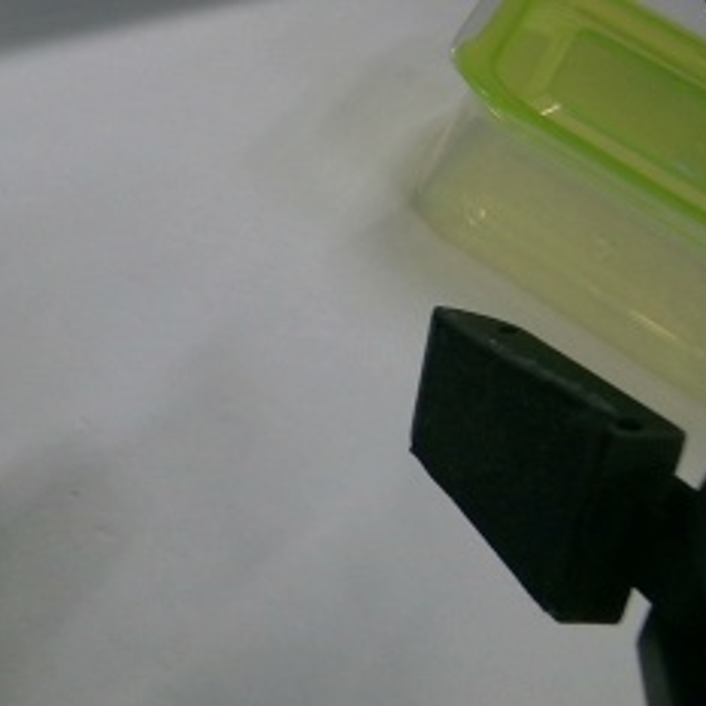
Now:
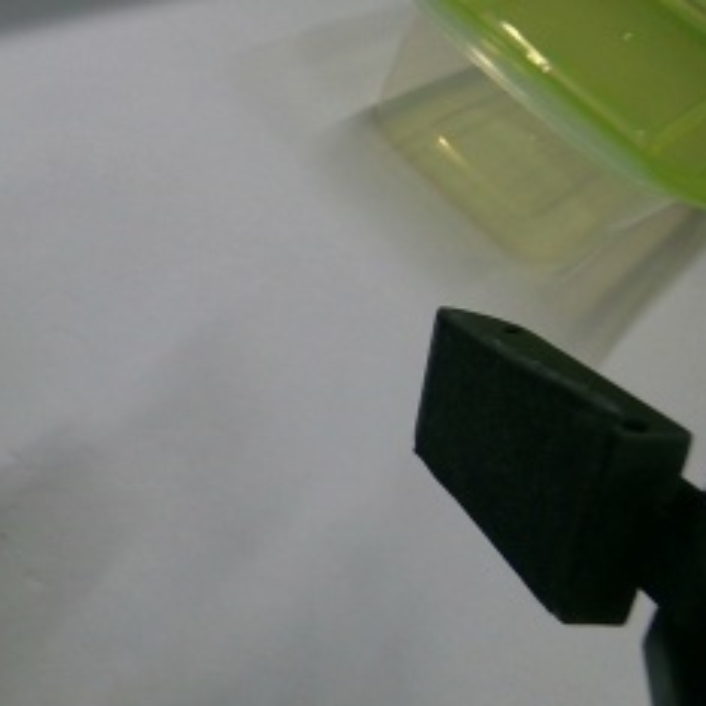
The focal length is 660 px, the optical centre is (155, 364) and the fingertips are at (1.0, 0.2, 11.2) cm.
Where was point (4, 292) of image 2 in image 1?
[26, 300]
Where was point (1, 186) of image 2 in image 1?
[29, 201]
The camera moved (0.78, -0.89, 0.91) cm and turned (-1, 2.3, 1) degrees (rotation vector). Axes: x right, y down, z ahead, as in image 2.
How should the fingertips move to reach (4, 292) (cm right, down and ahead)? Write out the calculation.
In image 1: (26, 300)
Lens distortion: small
Corrected for the turn = (26, 300) rotated by (1, -2.3, -1) degrees = (-3, 290)
Parallax in x = -3 - 4 = -7 px, too small to triangulate
Depth ~ 15.4 cm
Right of the camera = (x - centre x) * depth / focal length = (4 - 155) * 15.4 / 660 = -3.5 cm
Down from the camera = (y - centre y) * depth / focal length = (292 - 364) * 15.4 / 660 = -1.7 cm
From the fingertips = (right, down, depth) - fingertips = (-3.5, -1.7, 15.4) - (1.0, 0.2, 11.2) = (-4.5, -1.9, 4.2) cm
If I closed now, would that point be between the fingertips? no
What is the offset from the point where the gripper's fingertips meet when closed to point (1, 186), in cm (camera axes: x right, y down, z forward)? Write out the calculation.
In image 1: (29, 201)
Lens distortion: small
Corrected for the turn = (29, 201) rotated by (1, -2.3, -1) degrees = (-2, 190)
Parallax in y = 190 - 186 = 4 px, too small to triangulate
Depth ~ 17.2 cm
Right of the camera = (x - centre x) * depth / focal length = (1 - 155) * 17.2 / 660 = -4.0 cm
Down from the camera = (y - centre y) * depth / focal length = (186 - 364) * 17.2 / 660 = -4.6 cm
From the fingertips = (right, down, depth) - fingertips = (-4.0, -4.6, 17.2) - (1.0, 0.2, 11.2) = (-5.0, -4.8, 6.0) cm
If I closed now, would that point be between the fingertips? no
